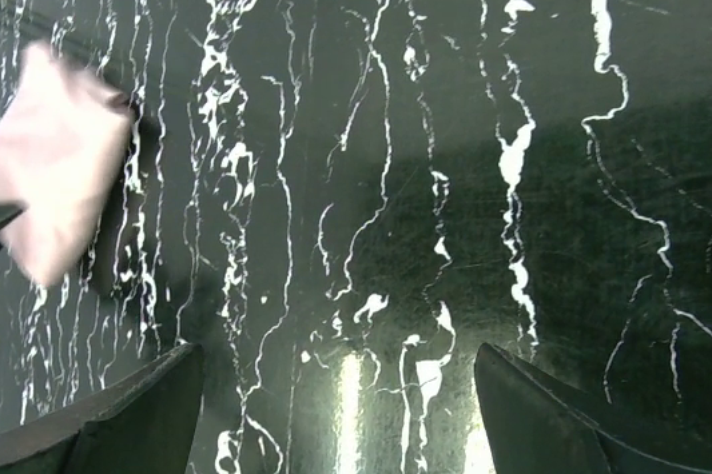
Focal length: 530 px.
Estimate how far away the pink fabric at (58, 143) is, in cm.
46.6
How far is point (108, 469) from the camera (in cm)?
9.0
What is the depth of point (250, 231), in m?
0.337
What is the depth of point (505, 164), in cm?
23.5
